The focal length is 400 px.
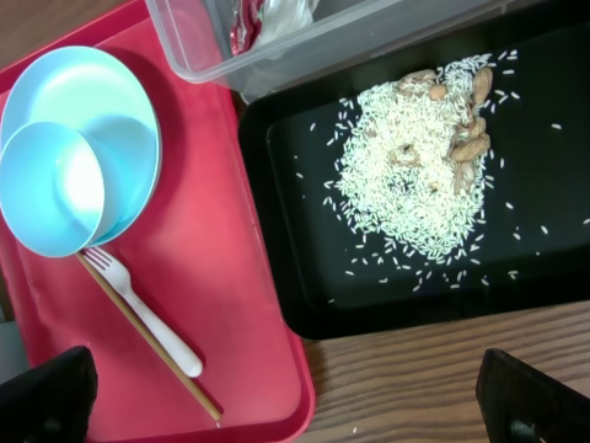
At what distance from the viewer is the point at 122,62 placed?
34.1cm

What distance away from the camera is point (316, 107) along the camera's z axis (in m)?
0.321

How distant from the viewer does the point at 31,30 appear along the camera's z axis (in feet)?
1.286

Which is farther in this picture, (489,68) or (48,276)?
(48,276)

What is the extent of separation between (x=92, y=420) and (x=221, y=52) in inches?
15.41

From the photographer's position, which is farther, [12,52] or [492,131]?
[12,52]

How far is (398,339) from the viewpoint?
32.4 cm

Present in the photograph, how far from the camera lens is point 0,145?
38.5 cm

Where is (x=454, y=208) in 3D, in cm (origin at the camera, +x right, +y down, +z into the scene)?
(11.9, -1.0, 30.0)

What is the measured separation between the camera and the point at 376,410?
334mm

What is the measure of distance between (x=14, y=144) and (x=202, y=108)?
16.9 cm

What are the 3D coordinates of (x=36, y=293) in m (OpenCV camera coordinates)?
(-0.277, 0.077, 0.418)

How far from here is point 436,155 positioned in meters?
0.294

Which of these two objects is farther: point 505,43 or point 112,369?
point 112,369

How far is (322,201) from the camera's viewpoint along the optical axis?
32.7 cm

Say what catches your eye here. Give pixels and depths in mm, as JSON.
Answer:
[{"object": "black tray", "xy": [290, 266], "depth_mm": 330}]

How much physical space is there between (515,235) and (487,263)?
28 millimetres
